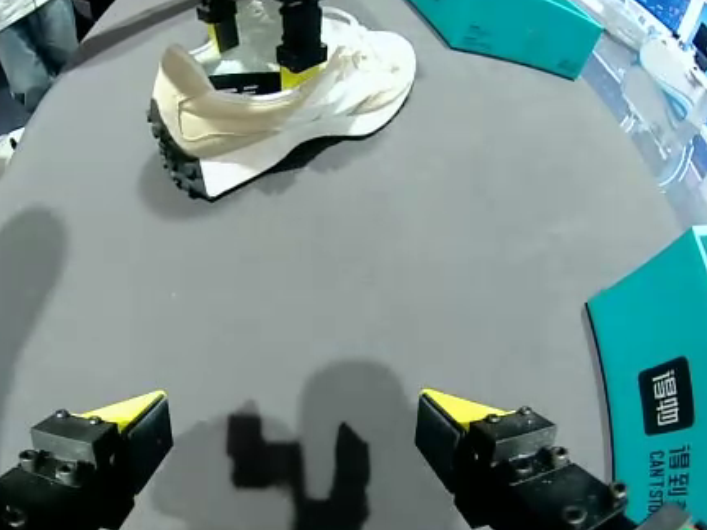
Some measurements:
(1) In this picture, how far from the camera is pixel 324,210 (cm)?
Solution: It's 27.6 cm away.
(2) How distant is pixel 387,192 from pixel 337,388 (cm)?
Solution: That's roughly 16.7 cm.
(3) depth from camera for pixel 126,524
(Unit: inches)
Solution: It's roughly 5.7 in from the lens.
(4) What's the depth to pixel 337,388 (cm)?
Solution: Maybe 21.6 cm.
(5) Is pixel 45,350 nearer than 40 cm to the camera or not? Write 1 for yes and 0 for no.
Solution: 1
